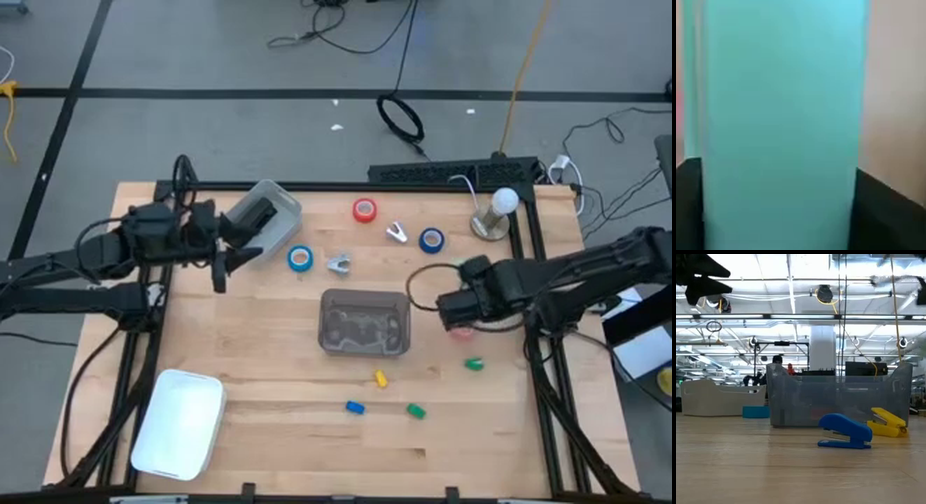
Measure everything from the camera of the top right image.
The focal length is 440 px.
Guess how far the spot at pixel (902, 71) is from the lens. Give it in cm.
26.5
Distance, the spot at pixel (733, 239) to the spot at pixel (880, 87)? Give it in cm.
19.4
Estimate depth: the pale-green stapler at (778, 14). Give it in cm.
7.3
From where the camera is, is the spot at pixel (893, 217) the more distant one compared to the spot at pixel (880, 87)? (yes/no)
No.
Estimate how far from the lens the spot at pixel (733, 239) is. Give it in cm.
8.2
How far back from the lens is the spot at pixel (712, 60)? Give it in cm.
7.2
How far do you reckon the spot at pixel (717, 178) is from the pale-green stapler at (778, 14)? Give it in cm.
3.1
